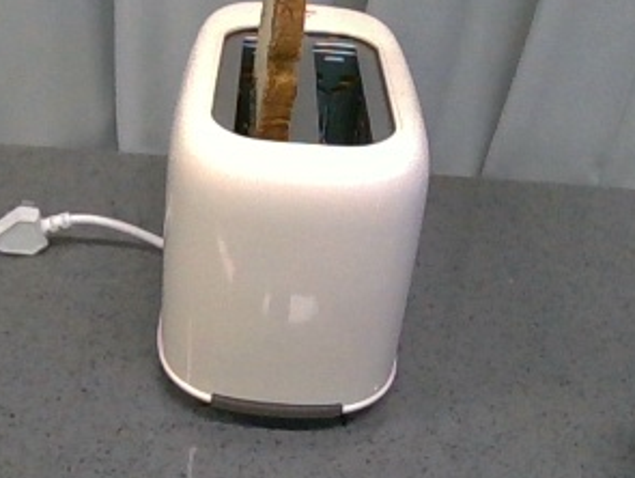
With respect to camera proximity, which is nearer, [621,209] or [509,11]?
[509,11]

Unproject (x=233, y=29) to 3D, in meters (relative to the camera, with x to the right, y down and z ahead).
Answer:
(-0.051, -0.125, 0.510)

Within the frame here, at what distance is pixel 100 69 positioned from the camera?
27.17 inches

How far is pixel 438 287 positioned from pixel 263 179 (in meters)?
0.246

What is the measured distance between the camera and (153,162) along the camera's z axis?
0.710 meters

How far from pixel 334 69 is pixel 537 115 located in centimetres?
23.7

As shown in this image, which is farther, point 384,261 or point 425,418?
point 425,418

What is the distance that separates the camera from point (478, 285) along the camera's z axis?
0.614 meters

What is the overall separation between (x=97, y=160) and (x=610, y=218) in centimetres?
41.9

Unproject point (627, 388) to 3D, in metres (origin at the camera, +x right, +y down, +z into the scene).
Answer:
(0.186, 0.091, 0.540)

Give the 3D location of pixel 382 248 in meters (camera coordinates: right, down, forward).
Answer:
(0.030, 0.005, 0.419)

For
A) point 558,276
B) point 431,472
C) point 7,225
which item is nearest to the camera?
point 431,472

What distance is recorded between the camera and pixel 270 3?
411mm

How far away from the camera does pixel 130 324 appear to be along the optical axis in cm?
53.3

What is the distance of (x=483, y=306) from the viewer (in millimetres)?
592

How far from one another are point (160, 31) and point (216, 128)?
293 millimetres

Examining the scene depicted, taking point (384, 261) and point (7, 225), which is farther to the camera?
point (7, 225)

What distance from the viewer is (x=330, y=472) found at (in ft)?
1.497

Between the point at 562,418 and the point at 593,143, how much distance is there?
28.5 cm

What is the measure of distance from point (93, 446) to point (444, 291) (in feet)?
0.874

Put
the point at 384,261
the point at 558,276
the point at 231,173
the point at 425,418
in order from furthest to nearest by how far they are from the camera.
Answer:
the point at 558,276, the point at 425,418, the point at 384,261, the point at 231,173

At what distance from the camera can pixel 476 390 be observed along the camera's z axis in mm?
521

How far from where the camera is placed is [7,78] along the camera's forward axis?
69.2cm
